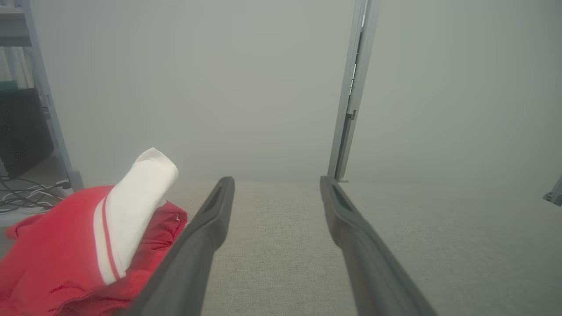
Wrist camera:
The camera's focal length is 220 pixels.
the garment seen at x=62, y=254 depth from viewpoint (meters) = 0.177
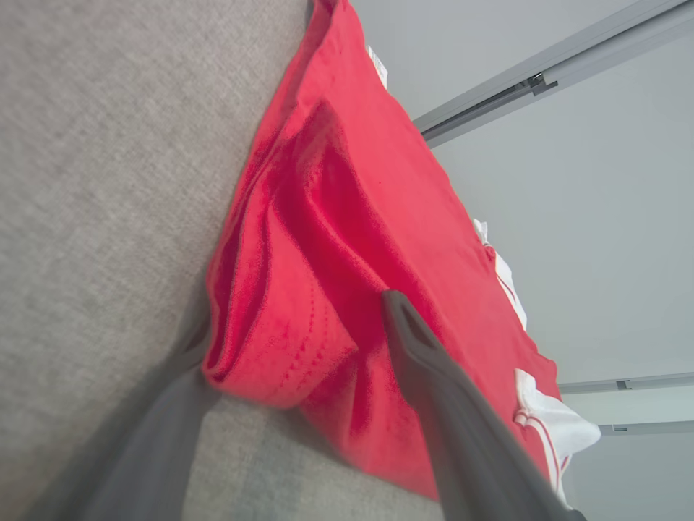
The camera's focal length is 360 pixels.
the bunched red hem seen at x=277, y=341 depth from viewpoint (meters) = 0.086
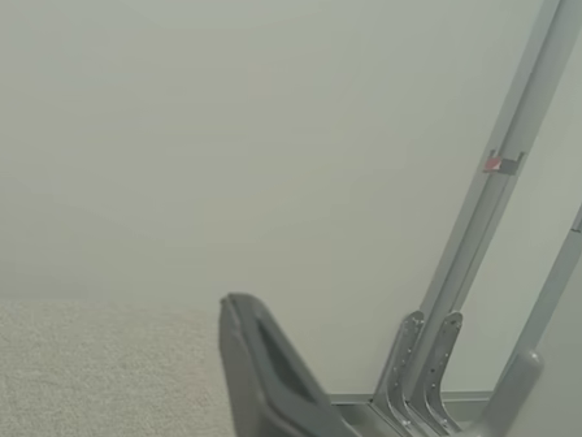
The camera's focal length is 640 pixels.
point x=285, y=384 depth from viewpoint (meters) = 0.090
